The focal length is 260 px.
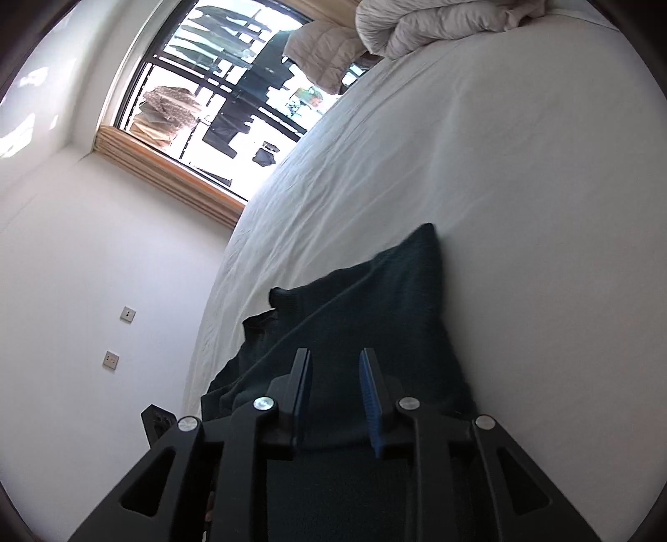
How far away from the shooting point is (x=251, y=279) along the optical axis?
21.93 inches

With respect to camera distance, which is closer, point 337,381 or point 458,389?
point 458,389

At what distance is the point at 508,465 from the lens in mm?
46

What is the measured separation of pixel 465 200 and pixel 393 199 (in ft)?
0.331

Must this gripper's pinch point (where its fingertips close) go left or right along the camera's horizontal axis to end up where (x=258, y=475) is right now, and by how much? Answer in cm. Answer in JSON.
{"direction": "left", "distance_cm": 2.0}

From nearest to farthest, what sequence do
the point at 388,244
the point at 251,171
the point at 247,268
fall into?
the point at 388,244, the point at 247,268, the point at 251,171

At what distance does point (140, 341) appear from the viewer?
1.198m

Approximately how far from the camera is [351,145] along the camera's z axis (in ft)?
1.591

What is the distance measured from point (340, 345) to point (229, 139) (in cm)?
369.4

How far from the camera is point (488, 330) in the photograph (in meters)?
0.131

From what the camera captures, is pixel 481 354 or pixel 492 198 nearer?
pixel 481 354

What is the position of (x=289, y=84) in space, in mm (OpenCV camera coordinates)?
(-576, -2568, 2398)

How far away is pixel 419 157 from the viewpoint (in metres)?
0.271

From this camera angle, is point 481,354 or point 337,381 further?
point 337,381

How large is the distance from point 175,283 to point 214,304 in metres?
1.178

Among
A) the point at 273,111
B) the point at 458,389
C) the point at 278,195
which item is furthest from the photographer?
the point at 273,111

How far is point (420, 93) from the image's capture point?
0.357 metres

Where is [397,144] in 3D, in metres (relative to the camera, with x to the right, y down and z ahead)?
(0.093, -0.215, 0.328)

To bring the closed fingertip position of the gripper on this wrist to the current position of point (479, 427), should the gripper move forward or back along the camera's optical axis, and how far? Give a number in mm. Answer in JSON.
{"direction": "back", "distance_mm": 69}

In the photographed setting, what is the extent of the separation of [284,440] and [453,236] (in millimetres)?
182

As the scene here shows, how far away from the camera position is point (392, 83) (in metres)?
0.522

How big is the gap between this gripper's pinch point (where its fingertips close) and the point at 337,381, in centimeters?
6.9

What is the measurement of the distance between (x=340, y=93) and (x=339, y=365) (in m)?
2.051

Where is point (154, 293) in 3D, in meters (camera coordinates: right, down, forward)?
(-1.250, 0.033, 1.438)

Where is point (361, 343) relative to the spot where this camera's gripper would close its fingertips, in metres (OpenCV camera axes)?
(0.019, 0.005, 0.059)

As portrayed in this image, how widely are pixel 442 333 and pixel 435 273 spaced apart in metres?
0.047

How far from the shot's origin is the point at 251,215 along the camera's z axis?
1.053 m
